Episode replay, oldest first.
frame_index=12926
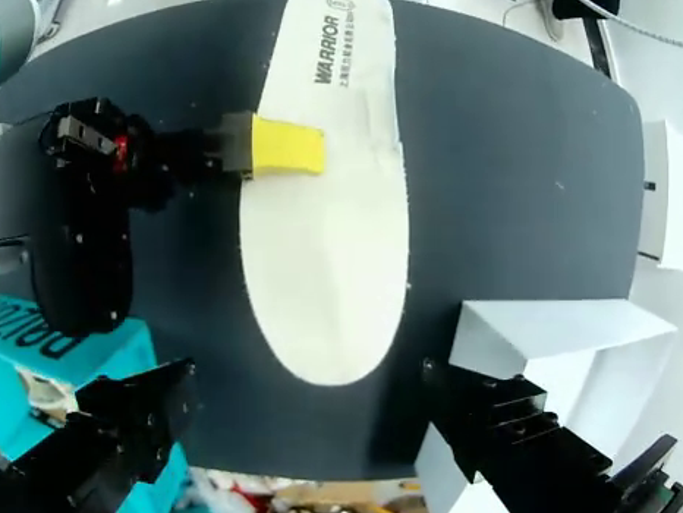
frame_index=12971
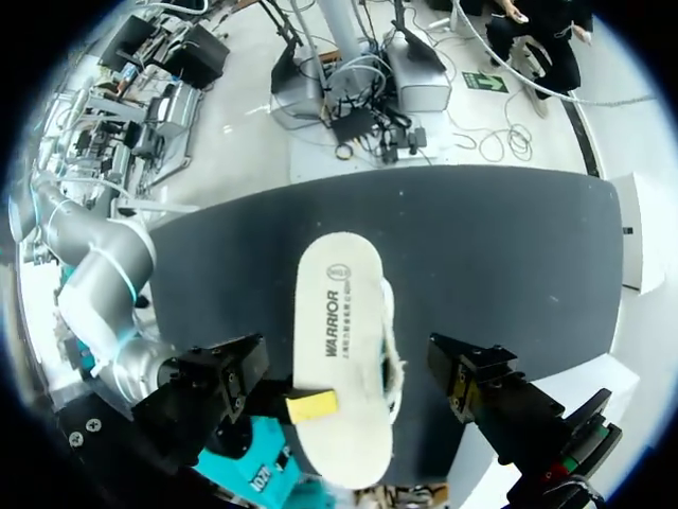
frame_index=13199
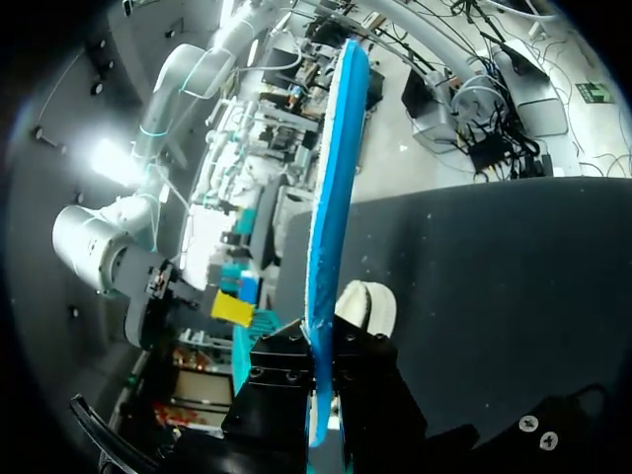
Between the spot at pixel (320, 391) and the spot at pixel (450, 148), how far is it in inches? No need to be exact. 44 inches
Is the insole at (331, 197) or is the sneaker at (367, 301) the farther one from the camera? the sneaker
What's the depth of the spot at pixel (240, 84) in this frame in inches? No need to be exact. 155 inches
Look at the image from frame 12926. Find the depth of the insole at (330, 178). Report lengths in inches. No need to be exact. 6 inches
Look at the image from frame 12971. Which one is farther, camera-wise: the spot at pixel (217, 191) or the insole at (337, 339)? the spot at pixel (217, 191)
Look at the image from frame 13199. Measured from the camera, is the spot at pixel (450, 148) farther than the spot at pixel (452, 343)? yes
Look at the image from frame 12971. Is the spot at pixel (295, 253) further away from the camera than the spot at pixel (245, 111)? no
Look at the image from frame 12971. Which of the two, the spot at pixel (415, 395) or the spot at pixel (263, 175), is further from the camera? the spot at pixel (263, 175)
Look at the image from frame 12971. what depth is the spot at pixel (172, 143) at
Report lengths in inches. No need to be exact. 49 inches
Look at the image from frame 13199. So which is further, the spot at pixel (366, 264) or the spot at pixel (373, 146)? the spot at pixel (373, 146)
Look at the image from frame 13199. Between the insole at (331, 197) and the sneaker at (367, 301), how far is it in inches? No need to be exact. 8 inches
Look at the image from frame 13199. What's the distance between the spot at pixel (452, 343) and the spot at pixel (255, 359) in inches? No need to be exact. 8 inches
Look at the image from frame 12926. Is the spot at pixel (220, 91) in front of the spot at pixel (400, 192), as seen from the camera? no
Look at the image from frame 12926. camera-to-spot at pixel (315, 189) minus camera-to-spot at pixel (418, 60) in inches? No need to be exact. -6 inches
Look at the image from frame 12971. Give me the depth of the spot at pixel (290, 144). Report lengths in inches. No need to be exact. 40 inches
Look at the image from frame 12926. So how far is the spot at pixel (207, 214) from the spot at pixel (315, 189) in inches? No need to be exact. 8 inches
